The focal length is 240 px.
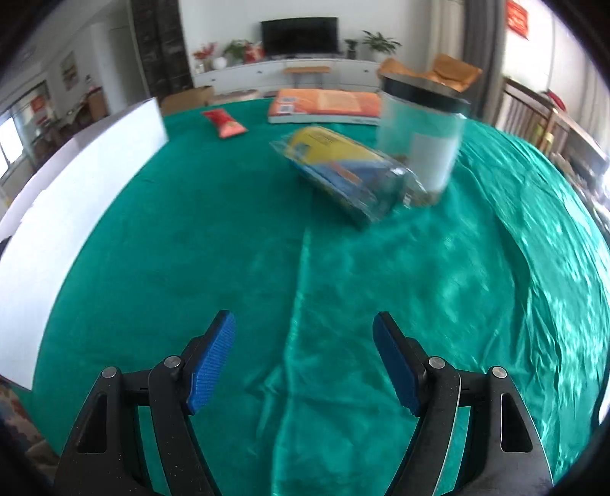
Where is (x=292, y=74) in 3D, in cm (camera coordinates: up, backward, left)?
(191.9, -201.8, 9.9)

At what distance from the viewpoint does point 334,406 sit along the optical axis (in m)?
0.112

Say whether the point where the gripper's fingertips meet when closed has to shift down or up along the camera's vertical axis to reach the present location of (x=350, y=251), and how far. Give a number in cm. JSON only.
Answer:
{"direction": "up", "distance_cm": 3.8}

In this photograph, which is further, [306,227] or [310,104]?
[310,104]

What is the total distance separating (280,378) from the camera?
0.124 meters

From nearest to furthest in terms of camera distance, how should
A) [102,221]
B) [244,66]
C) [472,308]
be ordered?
[472,308]
[102,221]
[244,66]

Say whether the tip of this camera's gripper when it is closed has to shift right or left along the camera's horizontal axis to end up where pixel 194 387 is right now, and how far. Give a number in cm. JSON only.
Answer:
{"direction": "left", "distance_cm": 3.6}

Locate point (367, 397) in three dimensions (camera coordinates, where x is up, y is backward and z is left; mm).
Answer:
(-83, -113, -38)

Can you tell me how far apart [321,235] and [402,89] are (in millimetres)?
137

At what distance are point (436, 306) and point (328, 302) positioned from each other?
0.078 m

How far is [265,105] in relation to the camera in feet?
1.374

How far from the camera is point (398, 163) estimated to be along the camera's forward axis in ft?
0.525

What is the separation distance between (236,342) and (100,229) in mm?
243

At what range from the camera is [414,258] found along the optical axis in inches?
6.71

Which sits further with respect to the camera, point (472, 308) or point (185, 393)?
point (472, 308)

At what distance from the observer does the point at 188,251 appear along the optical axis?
0.613ft

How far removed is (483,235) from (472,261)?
43mm

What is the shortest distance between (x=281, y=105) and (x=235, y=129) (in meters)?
0.092

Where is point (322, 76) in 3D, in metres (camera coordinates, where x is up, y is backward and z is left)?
(1.890, -2.002, -0.216)

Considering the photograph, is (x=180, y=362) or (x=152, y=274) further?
(x=152, y=274)

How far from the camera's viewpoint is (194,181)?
25.3cm

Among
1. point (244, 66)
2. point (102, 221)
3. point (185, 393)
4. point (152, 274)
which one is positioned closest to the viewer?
point (185, 393)

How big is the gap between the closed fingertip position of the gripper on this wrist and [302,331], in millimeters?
18

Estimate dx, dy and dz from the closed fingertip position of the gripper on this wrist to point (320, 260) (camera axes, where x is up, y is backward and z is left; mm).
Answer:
(31, -45, -13)

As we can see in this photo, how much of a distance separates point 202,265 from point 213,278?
18 mm

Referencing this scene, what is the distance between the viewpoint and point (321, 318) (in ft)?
0.482

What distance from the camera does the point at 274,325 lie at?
0.477 ft
